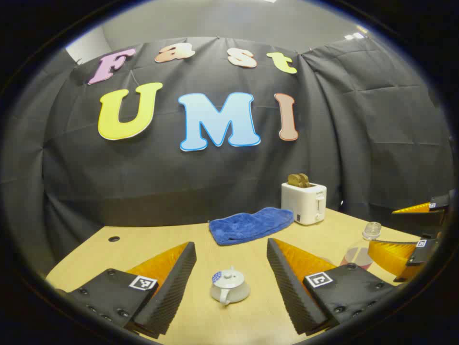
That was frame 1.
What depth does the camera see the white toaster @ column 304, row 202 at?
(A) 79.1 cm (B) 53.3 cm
(B)
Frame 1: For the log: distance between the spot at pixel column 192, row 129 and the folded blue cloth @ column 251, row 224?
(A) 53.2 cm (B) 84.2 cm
(A)
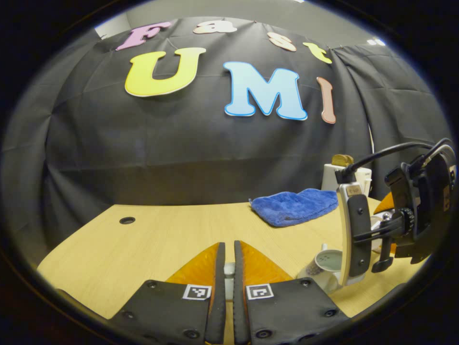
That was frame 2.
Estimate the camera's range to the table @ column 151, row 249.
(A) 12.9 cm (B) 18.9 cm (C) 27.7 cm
(C)
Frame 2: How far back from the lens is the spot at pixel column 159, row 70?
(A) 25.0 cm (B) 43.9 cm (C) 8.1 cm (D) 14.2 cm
(B)
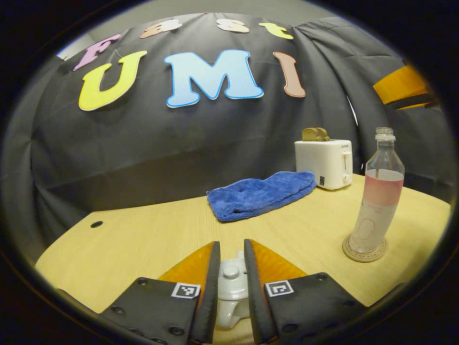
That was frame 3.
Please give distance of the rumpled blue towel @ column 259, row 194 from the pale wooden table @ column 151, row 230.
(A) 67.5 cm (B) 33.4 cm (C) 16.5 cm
(B)
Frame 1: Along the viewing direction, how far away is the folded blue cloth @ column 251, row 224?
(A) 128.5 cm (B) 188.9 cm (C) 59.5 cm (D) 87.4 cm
(C)
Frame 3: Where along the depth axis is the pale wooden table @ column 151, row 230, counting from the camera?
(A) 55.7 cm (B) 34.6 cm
(B)
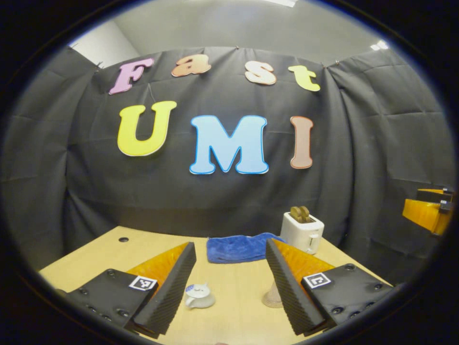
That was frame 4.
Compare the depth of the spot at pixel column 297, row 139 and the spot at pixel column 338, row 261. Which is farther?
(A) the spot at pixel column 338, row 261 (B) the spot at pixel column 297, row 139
(B)
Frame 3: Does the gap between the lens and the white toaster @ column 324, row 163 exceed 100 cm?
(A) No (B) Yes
(A)
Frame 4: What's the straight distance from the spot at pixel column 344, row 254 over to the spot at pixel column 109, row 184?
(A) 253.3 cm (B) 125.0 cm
(B)
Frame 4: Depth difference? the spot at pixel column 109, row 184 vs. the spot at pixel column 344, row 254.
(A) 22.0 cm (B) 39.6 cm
(A)
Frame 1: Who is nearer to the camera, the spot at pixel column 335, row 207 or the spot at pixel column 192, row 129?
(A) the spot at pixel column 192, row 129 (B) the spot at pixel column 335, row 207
(A)
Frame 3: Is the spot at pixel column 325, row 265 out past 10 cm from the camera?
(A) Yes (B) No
(A)
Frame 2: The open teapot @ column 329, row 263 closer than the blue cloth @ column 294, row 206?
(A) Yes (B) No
(A)
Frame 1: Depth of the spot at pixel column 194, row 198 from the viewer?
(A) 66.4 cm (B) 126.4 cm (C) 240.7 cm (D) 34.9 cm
(A)
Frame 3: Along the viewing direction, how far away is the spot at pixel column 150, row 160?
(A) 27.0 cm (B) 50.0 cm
(B)
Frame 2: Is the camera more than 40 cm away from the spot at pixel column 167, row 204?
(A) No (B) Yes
(B)
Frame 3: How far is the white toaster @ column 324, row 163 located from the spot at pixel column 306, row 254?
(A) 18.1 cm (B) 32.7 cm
(B)
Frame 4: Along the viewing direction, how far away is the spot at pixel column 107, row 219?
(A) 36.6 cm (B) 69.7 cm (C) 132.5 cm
(B)
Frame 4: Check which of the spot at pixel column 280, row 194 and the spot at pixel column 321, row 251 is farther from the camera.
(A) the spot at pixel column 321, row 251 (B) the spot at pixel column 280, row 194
(B)
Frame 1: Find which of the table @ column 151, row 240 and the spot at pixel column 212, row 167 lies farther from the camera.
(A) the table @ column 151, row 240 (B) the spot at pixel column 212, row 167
(B)
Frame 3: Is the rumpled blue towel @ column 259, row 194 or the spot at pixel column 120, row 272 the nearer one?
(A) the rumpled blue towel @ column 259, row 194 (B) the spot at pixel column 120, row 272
(B)
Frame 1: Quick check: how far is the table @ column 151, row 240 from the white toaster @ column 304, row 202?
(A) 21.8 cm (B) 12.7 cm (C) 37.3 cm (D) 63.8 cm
(D)
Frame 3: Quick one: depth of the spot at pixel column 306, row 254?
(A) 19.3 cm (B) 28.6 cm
(A)
